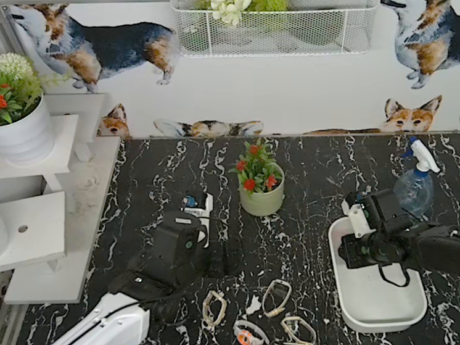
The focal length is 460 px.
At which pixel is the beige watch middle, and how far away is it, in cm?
(275, 297), 94.8 cm
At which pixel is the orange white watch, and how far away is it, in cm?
(248, 335), 86.8 cm
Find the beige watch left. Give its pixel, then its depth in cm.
(206, 316), 91.5 cm
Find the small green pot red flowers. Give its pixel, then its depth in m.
(261, 178), 1.002 m
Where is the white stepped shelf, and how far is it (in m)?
(76, 120), 0.959 m
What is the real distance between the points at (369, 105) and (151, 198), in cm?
60.9
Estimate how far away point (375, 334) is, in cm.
90.0
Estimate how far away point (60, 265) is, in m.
0.983
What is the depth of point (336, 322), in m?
0.913
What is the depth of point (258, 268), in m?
0.997
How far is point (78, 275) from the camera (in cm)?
96.8
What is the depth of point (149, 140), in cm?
125.2
